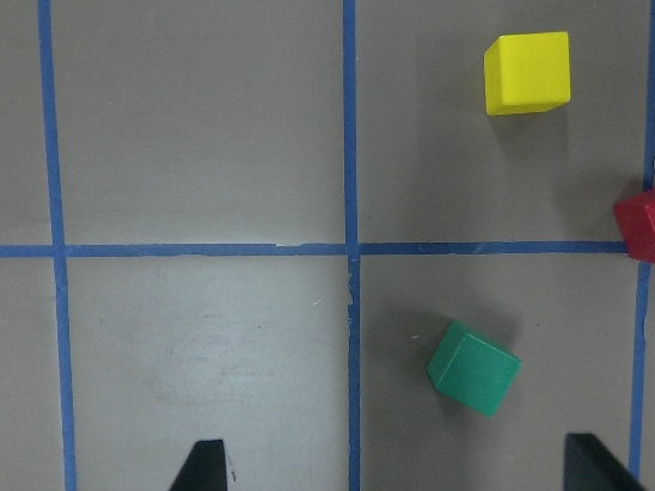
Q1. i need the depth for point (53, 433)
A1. Around 473 mm

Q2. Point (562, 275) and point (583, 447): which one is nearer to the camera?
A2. Point (583, 447)

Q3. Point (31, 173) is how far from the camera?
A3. Around 454 mm

